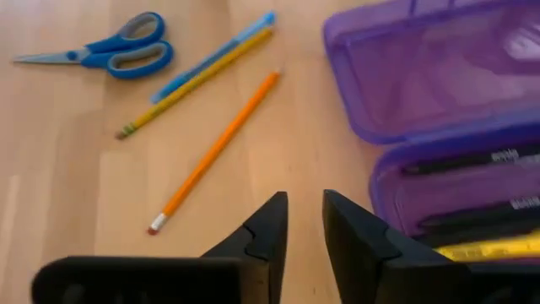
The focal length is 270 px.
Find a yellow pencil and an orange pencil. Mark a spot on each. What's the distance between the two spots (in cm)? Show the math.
Yellow pencil: pixel (170, 100), depth ≈ 26.3 cm
Orange pencil: pixel (213, 153), depth ≈ 24.0 cm
Offset across the image ≈ 6.9 cm
Depth offset = 26.3 - 24.0 = 2.3 cm
Total distance = sqrt(offset across the image^2 + depth offset^2) = sqrt(6.9^2 + 2.3^2) = 7.3 cm
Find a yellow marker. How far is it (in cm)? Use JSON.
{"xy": [516, 247], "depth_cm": 18.8}
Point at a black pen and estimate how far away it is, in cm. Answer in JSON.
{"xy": [507, 154], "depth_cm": 20.7}
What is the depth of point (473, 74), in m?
0.23
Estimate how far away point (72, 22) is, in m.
0.32
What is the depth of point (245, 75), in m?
0.27
